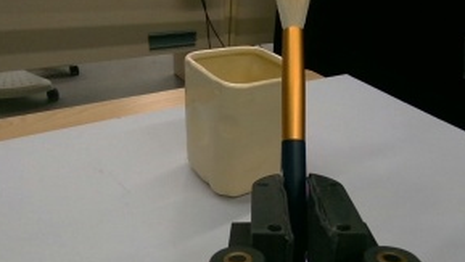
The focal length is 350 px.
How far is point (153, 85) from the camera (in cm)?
192.1
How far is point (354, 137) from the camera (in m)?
0.434
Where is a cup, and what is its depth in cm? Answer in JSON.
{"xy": [234, 74], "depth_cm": 32.3}
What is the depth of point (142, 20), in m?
1.336
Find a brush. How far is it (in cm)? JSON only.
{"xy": [295, 135], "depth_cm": 9.6}
